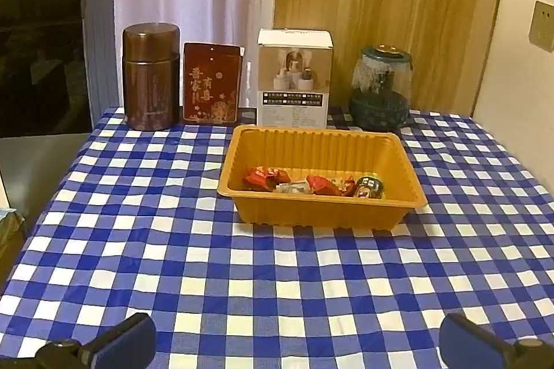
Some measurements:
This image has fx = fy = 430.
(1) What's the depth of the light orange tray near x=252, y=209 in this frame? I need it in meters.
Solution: 0.578 meters.
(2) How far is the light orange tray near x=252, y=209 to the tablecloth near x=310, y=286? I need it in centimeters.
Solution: 13.7 centimeters.
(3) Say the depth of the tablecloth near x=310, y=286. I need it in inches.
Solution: 20.1 inches.
